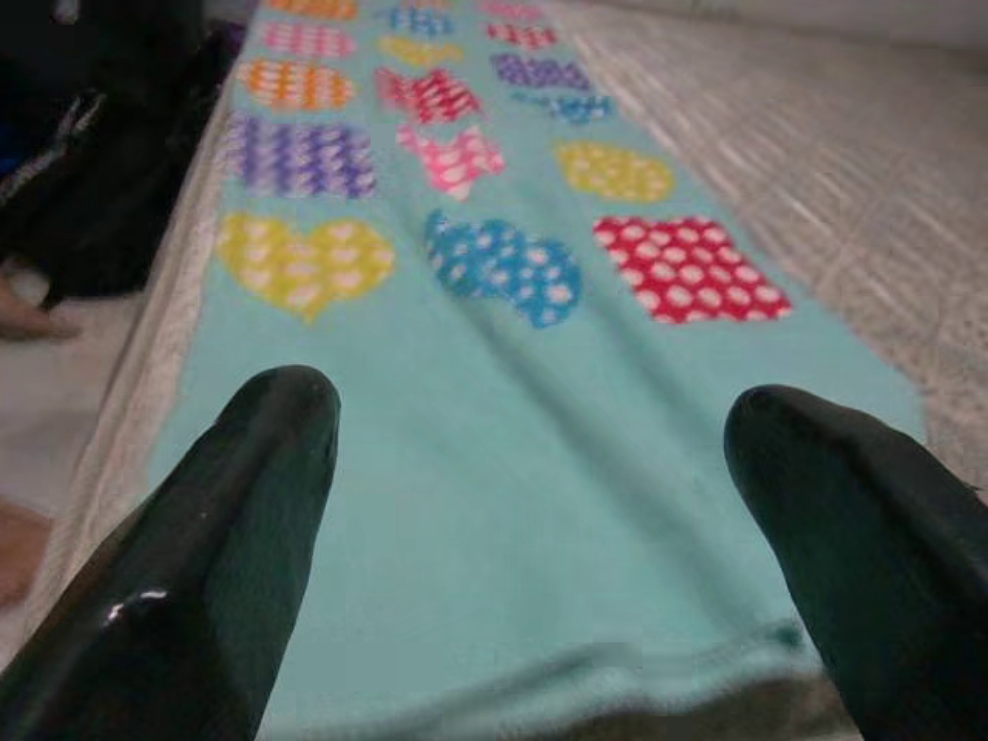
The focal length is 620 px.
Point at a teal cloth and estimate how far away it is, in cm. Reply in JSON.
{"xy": [544, 554], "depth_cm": 27.7}
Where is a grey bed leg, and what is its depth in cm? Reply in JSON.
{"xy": [876, 533], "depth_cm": 6.7}
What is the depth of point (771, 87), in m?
1.017
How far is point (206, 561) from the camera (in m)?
0.058
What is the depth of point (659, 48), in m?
1.103
